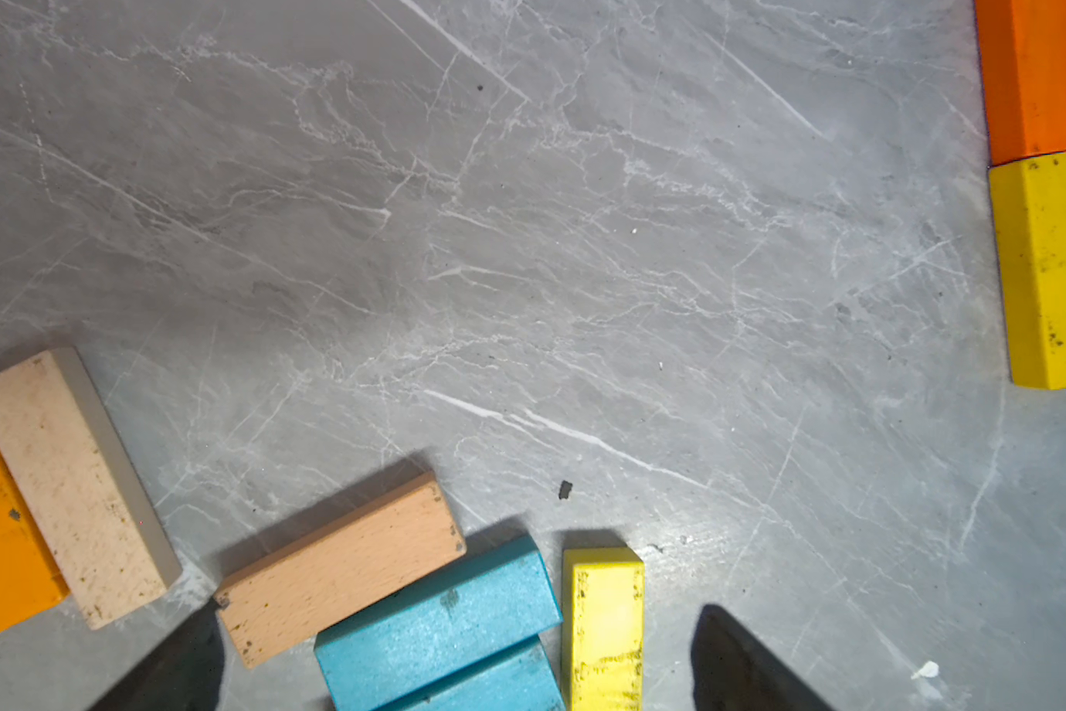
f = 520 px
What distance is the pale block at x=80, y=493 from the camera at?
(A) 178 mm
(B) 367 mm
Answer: (A)
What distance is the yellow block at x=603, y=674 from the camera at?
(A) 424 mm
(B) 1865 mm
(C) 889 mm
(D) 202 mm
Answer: (D)
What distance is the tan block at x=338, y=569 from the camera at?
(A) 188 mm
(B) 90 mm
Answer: (A)
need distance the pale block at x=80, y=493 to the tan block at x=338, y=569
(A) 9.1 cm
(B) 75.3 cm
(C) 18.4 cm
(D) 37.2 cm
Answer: (A)
